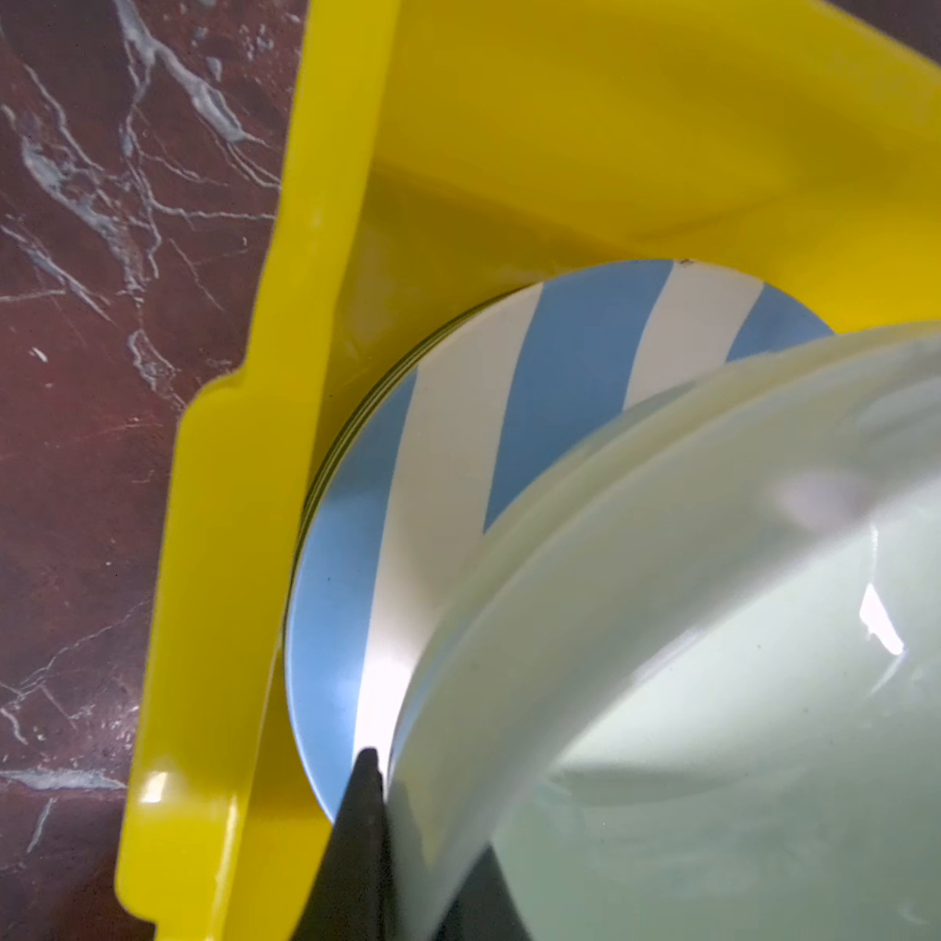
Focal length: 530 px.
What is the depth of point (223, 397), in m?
0.078
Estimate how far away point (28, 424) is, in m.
0.161
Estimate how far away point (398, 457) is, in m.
0.139
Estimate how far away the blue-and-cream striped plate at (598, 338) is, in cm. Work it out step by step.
Real size: about 15.2 cm
Edges: (286, 670), (703, 264)
Size in the image = sqrt((703 - 286)^2 + (670 - 264)^2) = 582 px
Distance = focal length * real size / size in the image = 530 * 15.2 / 582 = 13.8 cm
